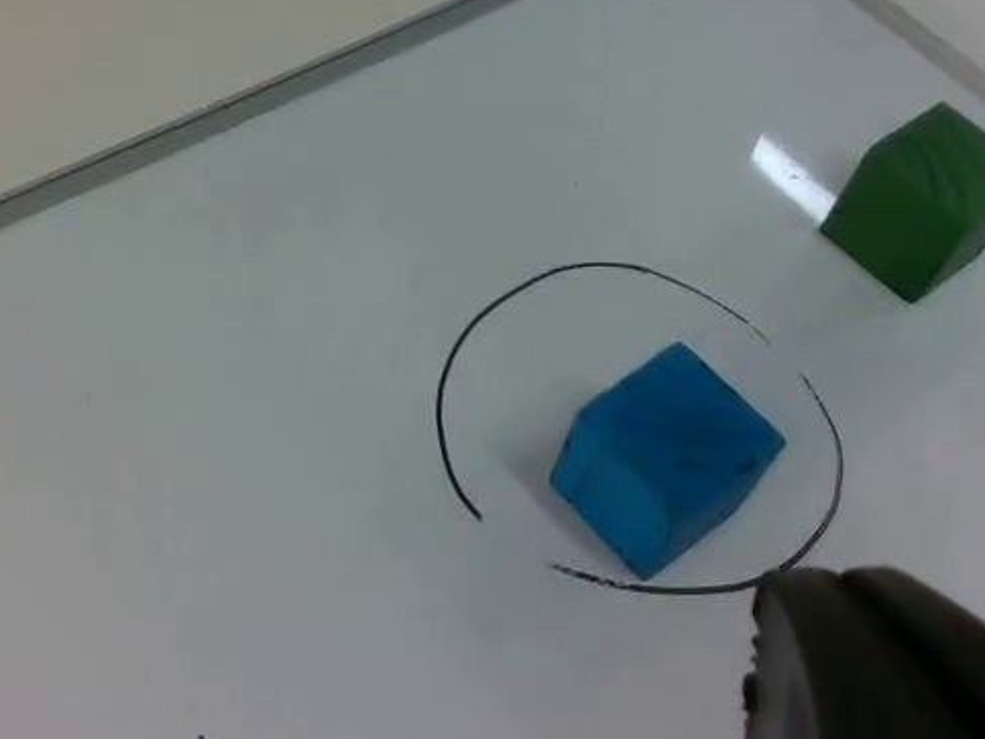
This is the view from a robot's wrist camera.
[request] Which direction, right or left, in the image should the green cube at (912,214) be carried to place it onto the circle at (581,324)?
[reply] left
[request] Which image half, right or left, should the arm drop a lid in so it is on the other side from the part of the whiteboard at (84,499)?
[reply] right
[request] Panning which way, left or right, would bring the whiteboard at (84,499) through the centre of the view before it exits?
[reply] left
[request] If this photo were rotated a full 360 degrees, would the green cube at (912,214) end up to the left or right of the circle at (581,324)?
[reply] right
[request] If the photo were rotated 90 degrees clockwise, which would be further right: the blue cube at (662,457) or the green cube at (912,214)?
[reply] the green cube
